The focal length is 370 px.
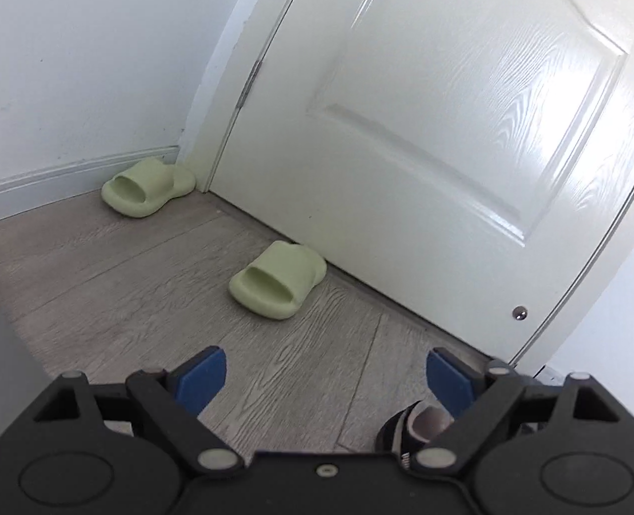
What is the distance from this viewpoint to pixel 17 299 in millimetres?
377

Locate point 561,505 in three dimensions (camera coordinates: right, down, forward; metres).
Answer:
(0.040, 0.041, 0.041)

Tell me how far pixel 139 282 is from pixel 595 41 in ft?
3.054

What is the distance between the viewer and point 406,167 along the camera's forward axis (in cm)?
69.6

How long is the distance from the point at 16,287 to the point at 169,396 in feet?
1.616

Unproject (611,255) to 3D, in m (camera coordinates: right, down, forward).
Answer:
(0.623, -0.006, 0.599)

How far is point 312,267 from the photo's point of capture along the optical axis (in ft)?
2.241

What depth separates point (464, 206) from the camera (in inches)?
27.02

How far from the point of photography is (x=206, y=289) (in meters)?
0.598

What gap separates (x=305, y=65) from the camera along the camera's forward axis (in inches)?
26.53

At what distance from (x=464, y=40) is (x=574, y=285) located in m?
0.555

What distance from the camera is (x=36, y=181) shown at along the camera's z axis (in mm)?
479

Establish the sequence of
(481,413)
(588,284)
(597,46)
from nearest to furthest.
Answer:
(481,413)
(597,46)
(588,284)

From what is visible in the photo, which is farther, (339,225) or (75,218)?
(339,225)

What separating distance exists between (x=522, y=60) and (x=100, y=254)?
2.692ft

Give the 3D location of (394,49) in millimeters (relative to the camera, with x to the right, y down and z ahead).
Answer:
(144, -396, 612)

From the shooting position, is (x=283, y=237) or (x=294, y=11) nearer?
(x=294, y=11)

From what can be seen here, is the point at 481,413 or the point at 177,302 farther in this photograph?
the point at 177,302

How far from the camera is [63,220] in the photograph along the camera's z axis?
0.543m

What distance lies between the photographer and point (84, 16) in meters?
0.374

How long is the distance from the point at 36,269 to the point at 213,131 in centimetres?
49.7

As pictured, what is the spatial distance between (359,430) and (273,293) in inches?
10.31

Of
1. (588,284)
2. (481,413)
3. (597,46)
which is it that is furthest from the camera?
(588,284)
